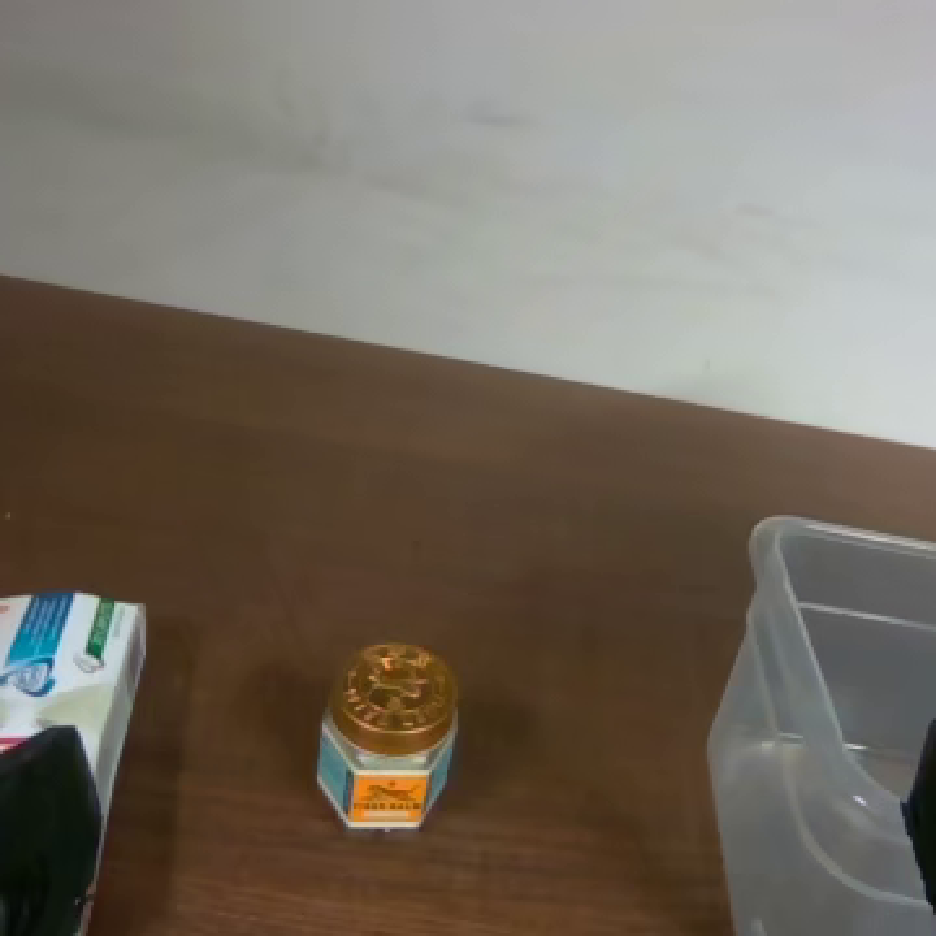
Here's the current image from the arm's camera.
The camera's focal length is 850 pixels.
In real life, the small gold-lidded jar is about 0.06 m long.
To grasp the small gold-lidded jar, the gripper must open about 0.04 m.
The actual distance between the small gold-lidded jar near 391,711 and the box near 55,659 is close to 0.11 m.
